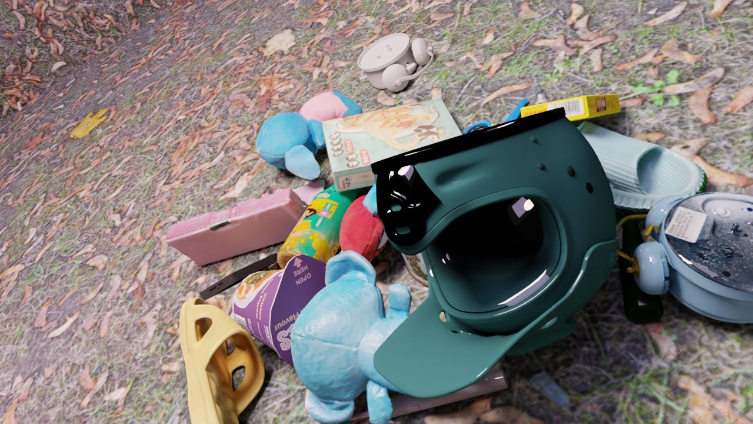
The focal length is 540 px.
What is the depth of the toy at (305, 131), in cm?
93.0
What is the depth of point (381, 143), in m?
0.78
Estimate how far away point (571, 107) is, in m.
0.64
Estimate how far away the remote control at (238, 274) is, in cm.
74.5
